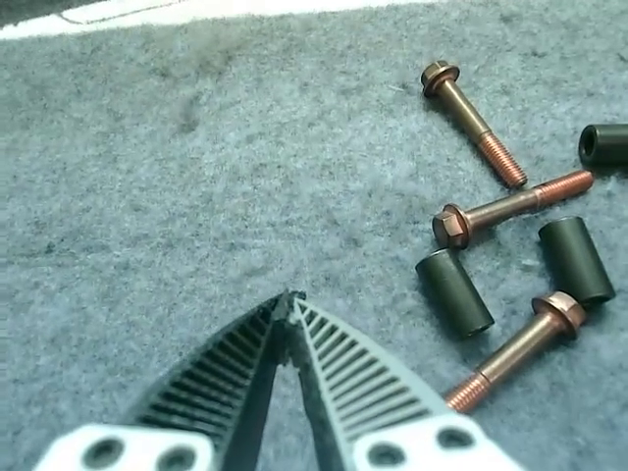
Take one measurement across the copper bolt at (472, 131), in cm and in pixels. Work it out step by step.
Actual span ≈ 7.2 cm
Endpoints: (430, 64), (506, 185)
Span in the image = sqrt((506 - 430)^2 + (185 - 64)^2) = 143 px
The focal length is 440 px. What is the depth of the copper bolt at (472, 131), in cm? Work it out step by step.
Distance = focal length * actual span / span in the image = 440 * 7.2 / 143 = 22.2 cm
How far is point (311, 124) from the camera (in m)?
0.23
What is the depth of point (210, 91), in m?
0.25
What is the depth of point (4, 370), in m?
0.20
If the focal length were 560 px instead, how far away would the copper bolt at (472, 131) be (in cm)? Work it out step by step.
Distance = focal length * actual span / span in the image = 560 * 7.2 / 143 = 28.2 cm
